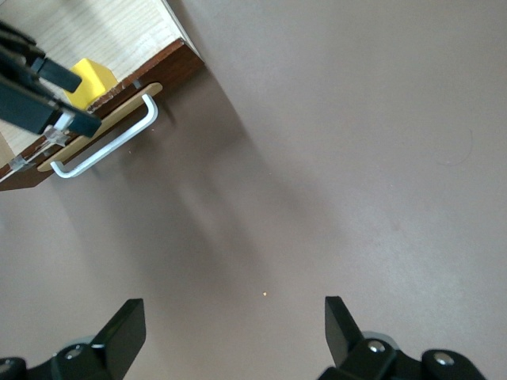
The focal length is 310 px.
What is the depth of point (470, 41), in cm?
39.4
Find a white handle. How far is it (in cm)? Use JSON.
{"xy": [150, 118], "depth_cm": 38.2}
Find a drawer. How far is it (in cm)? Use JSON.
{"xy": [136, 37], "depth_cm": 40.7}
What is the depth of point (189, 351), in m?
0.46
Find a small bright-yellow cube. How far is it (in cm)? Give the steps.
Location: (97, 77)
Edges: (67, 97), (105, 66)
Size in the image = sqrt((105 - 67)^2 + (97 - 66)^2) = 49 px
Physical size ≈ 6.4 cm
Distance = focal length * physical size / size in the image = 310 * 6.4 / 49 = 40.5 cm
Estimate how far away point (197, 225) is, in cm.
47.1
